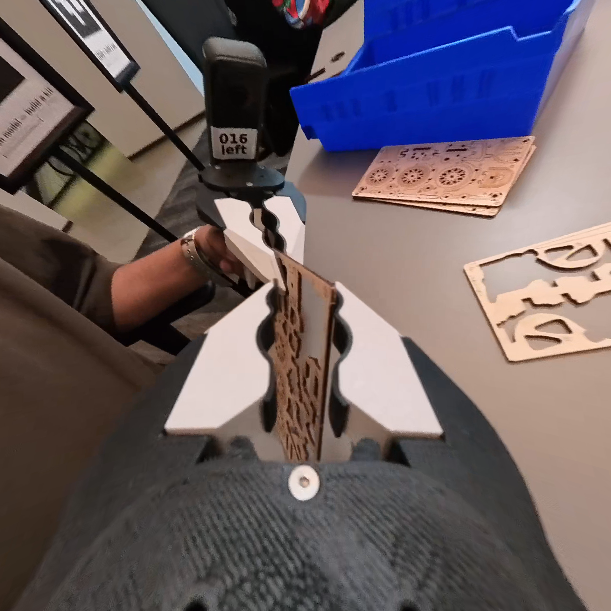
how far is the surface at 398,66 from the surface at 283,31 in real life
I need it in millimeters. 710 millimeters
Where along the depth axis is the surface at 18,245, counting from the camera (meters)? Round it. 0.28 meters
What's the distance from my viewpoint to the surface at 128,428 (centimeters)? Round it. 6 centimeters
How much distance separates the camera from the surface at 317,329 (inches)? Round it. 6 inches
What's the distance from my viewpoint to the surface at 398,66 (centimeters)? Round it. 25 centimeters
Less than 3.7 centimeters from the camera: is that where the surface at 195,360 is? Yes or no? No
